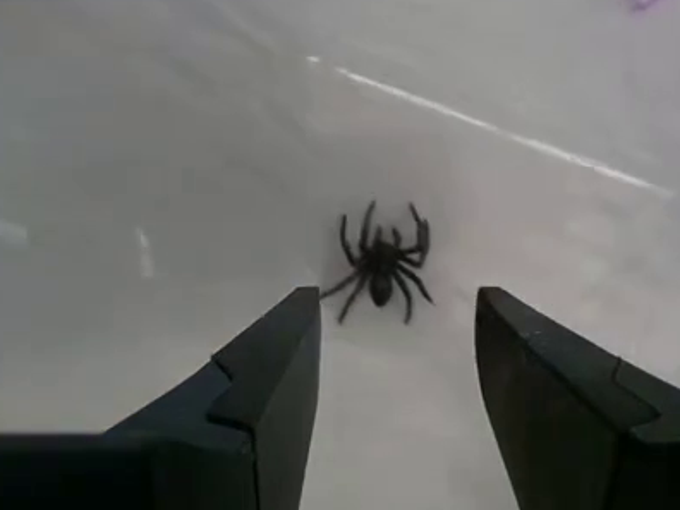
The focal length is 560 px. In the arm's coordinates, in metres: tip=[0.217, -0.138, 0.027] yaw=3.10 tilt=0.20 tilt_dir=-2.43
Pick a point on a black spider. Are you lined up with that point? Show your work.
Black spider: at (380, 263)
Where the gripper would land: (378, 268)
Error right in the image: about 0.001 m
Error up in the image: about 0.001 m
Image right, in the arm's axes = (cos(yaw), sin(yaw)) = (cos(3.10), sin(3.10)) = (-0.999, 0.042)
Image up, in the arm's axes = (-sin(yaw), cos(yaw)) = (-0.042, -0.999)
Move = error right * image right + error up * image up = 0.001 * (-0.999, 0.042) + 0.001 * (-0.042, -0.999) = (-0.001, -0.001) m
Goal = tip + move = (0.217, -0.138) + (-0.001, -0.001) = (0.216, -0.139) m
Distance to move = sqrt((-0.001)^2 + (-0.001)^2) = 0.001 m
Lined up (within 0.02 m)? 0.001 < 0.02, so yes
